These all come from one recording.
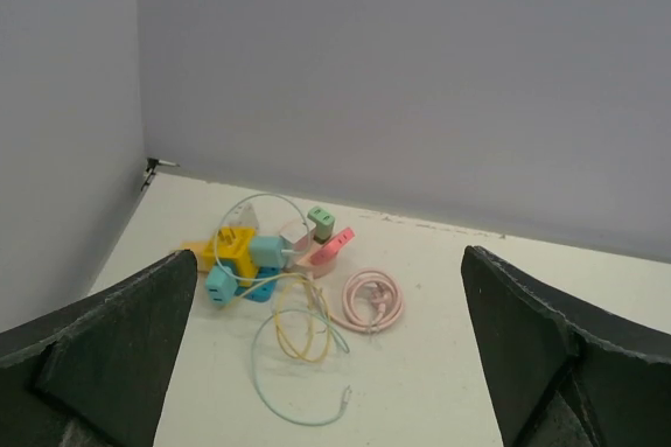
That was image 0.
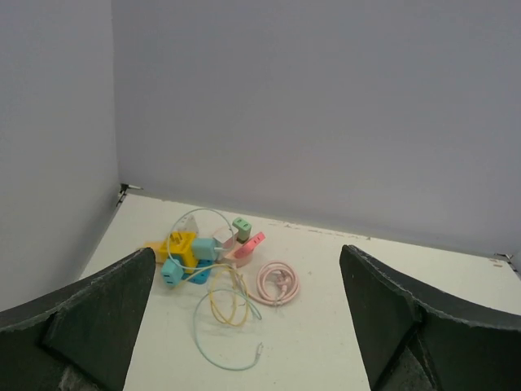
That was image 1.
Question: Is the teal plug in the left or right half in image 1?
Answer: Left.

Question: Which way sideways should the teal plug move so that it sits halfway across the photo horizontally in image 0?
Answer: Right.

